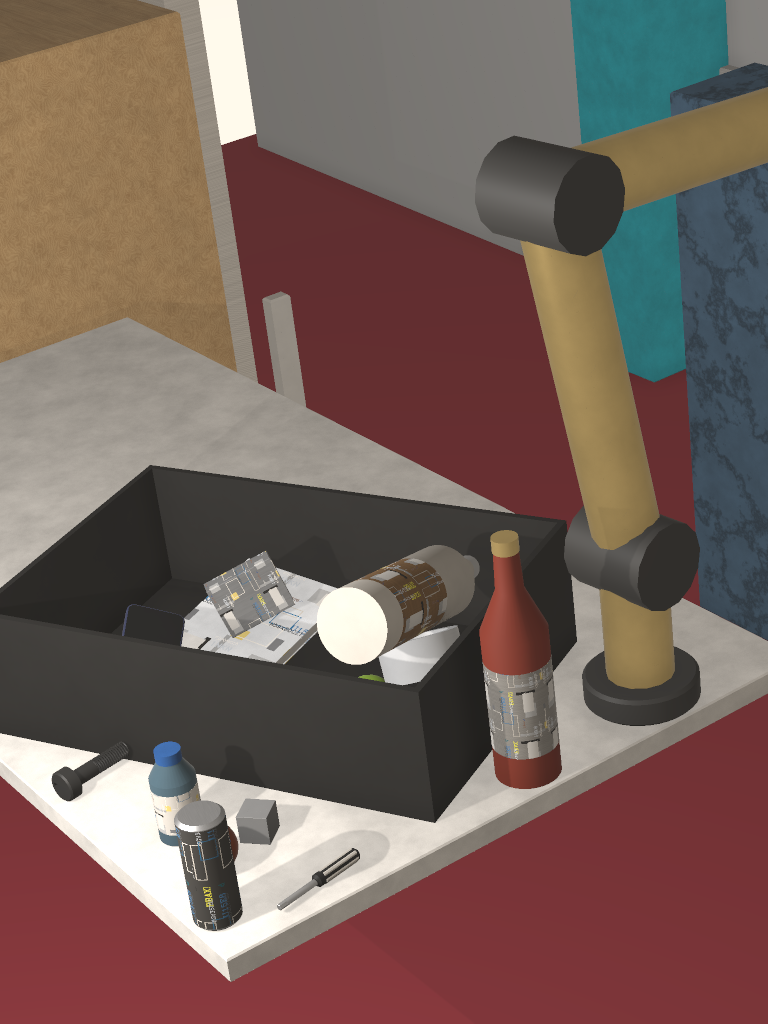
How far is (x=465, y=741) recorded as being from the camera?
8.251ft

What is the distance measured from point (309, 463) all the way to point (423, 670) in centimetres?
80.2

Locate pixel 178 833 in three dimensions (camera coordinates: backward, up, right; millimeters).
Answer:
(-2297, -329, -210)

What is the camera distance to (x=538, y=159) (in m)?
2.27

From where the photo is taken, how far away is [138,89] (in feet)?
12.88

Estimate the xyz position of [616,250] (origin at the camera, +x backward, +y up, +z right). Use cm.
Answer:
(-547.8, 63.9, 56.8)

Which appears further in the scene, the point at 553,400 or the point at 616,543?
the point at 553,400

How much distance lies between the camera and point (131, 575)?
9.672 ft

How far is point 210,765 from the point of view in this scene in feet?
8.51

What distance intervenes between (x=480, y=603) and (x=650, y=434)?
255.7 centimetres

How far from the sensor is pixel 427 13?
640.5 cm

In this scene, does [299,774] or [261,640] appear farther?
[261,640]

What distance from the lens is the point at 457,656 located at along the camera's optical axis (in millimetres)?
2469

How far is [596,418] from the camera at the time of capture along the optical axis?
7.912 feet

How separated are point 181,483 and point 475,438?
2490 millimetres

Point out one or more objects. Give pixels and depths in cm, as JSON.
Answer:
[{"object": "bolt", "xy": [75, 778], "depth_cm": 257.6}, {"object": "box", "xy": [249, 594], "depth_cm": 276.2}]

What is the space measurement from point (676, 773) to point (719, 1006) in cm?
64.1

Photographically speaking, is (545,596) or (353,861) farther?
(545,596)
